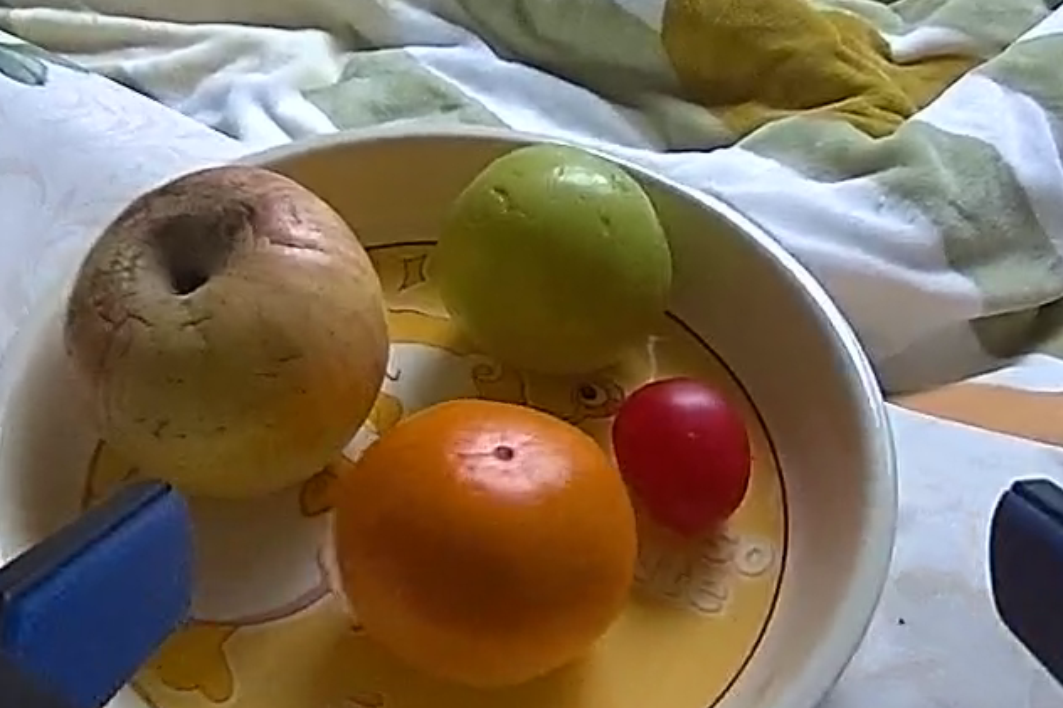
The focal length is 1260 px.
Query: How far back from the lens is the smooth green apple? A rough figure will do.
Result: 28 centimetres.
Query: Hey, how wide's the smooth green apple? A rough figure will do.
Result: 5 centimetres.
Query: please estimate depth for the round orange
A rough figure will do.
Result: 22 centimetres.
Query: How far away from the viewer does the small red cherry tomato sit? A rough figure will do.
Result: 26 centimetres.
